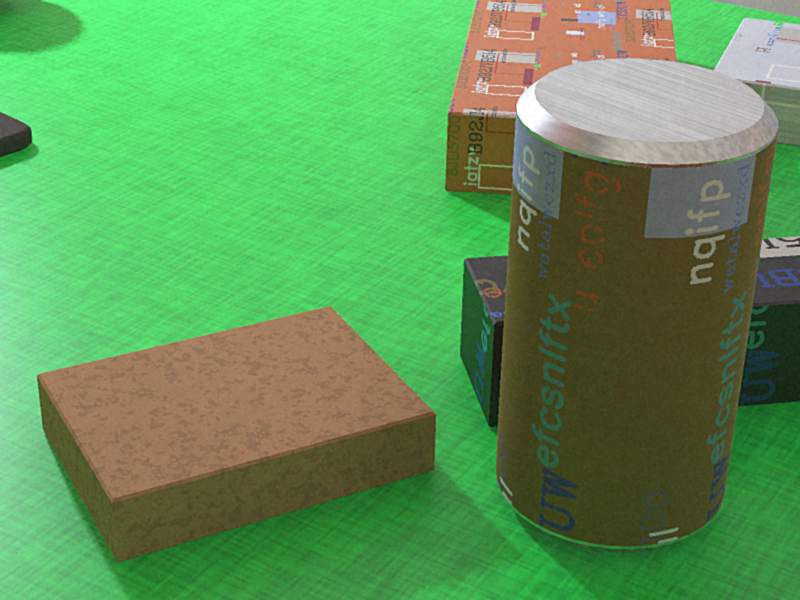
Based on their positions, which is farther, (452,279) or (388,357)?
(452,279)

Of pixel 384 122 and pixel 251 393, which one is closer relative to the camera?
pixel 251 393

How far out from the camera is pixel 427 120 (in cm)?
69.4

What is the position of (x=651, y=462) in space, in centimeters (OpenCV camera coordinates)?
(6.6, 4.3, 40.1)

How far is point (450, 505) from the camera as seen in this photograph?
43.7 centimetres

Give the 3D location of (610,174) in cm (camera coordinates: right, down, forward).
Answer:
(5.0, -3.0, 36.4)

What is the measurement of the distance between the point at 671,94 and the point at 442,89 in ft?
1.14

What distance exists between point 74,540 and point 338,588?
2.99 inches

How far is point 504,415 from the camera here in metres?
0.42

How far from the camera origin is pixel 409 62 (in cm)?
76.0

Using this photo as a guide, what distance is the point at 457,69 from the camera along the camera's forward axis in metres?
0.75

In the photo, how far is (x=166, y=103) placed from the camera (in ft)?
2.32

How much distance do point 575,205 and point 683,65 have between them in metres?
0.06

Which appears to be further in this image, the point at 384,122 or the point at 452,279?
the point at 384,122

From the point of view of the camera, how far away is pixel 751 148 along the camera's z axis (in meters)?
0.37

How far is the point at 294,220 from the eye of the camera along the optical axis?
0.60m

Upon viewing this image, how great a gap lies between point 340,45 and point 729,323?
0.43 metres
